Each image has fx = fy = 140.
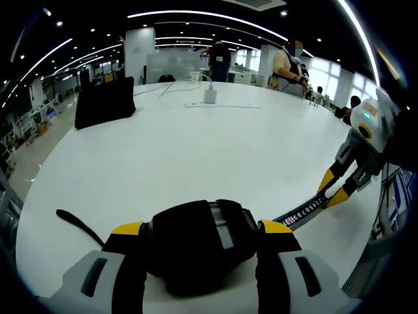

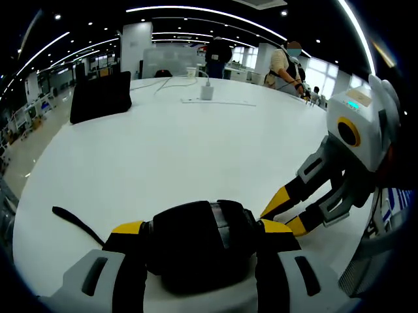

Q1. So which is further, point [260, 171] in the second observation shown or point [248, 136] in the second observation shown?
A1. Point [248, 136] in the second observation shown

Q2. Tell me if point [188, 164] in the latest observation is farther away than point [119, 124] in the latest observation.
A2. Nope

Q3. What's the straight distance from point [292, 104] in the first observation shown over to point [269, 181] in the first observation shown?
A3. 0.791 m

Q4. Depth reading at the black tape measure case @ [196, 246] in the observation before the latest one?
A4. 0.058 m

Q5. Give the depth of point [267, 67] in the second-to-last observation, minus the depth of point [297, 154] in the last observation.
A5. 4.230 m

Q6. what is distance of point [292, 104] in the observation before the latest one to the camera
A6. 0.723 m

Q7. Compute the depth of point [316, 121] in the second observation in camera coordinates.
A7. 0.590 m

